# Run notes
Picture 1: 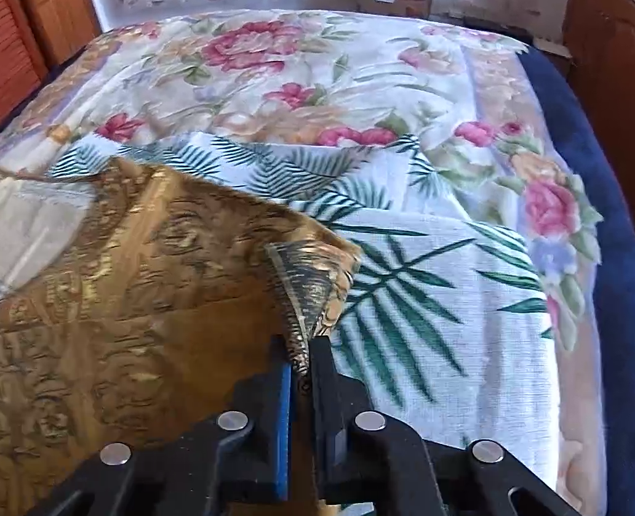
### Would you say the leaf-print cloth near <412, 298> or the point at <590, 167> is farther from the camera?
Between the point at <590, 167> and the leaf-print cloth near <412, 298>, the one that lies farther from the camera is the point at <590, 167>.

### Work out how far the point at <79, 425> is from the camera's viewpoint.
The z-distance from the camera to the point at <79, 425> is 4.6 inches.

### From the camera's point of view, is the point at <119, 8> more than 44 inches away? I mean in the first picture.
Yes.

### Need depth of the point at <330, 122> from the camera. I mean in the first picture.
In camera coordinates, the point at <330, 122> has a depth of 25.0 inches.

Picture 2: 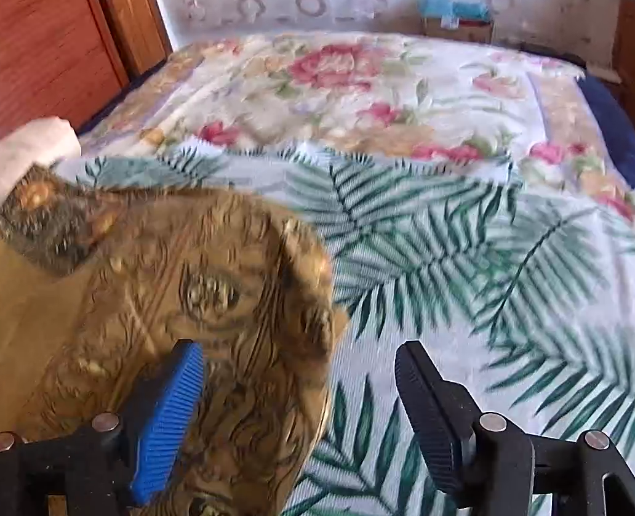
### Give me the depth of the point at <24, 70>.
The point at <24, 70> has a depth from the camera of 29.5 inches.

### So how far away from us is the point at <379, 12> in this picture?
The point at <379, 12> has a depth from the camera of 60.8 inches.

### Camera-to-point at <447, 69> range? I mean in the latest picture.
In camera coordinates, the point at <447, 69> has a depth of 33.7 inches.

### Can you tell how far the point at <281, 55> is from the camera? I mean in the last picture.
The point at <281, 55> sits 38.4 inches from the camera.

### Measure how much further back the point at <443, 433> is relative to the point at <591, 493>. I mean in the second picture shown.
The extra depth of the point at <443, 433> over the point at <591, 493> is 1.0 inches.

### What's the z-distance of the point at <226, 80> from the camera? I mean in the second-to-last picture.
The distance from the camera to the point at <226, 80> is 28.9 inches.

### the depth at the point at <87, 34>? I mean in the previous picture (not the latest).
Relative to the camera, the point at <87, 34> sits at a depth of 60.1 inches.

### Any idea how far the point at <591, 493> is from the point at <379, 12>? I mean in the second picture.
The distance of the point at <591, 493> from the point at <379, 12> is about 75.5 inches.

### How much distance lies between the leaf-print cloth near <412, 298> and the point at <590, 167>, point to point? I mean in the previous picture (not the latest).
Taking depth into account, the leaf-print cloth near <412, 298> and the point at <590, 167> are 26.5 inches apart.

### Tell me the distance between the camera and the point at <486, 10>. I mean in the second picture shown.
The camera sees the point at <486, 10> at a depth of 51.9 inches.

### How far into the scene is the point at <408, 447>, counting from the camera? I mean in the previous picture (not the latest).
The range from the camera to the point at <408, 447> is 2.8 inches.

